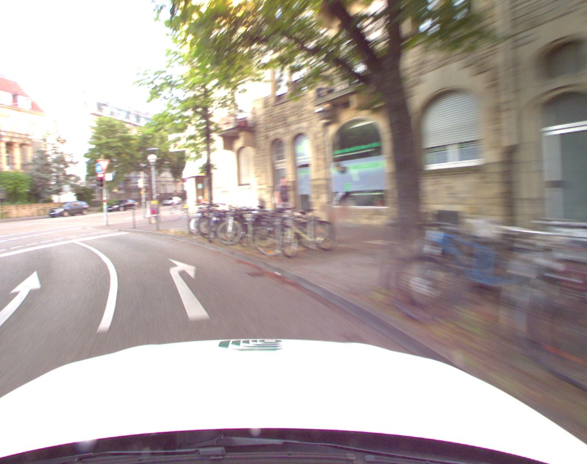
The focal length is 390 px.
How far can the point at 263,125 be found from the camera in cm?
1819

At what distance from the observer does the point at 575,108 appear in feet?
26.8

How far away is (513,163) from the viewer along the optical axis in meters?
9.05

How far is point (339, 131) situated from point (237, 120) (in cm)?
575

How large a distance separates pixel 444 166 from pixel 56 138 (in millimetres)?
48356

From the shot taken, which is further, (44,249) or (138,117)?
(138,117)

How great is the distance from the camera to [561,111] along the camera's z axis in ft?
27.6

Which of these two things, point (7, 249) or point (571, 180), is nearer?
point (571, 180)

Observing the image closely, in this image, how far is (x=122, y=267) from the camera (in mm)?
8379

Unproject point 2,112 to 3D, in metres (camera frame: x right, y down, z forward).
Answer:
(-36.25, -14.46, 42.78)

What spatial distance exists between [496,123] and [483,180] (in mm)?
1325

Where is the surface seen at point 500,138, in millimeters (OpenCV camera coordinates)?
(4586, -2130, 9263)

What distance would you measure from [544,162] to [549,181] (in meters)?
0.42

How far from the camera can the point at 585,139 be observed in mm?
8117

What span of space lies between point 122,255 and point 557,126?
10.5m

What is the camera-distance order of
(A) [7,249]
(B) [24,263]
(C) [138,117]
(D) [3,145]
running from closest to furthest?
(B) [24,263] < (A) [7,249] < (D) [3,145] < (C) [138,117]

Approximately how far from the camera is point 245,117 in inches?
732

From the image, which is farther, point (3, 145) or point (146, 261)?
point (3, 145)

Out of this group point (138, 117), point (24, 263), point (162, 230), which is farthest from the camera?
point (138, 117)

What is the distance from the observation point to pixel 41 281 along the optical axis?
7296 mm

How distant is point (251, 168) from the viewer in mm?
19278

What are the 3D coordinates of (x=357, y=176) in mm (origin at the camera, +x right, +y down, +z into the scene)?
(2135, -1961, 14014)

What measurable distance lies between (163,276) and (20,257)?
6.33 meters
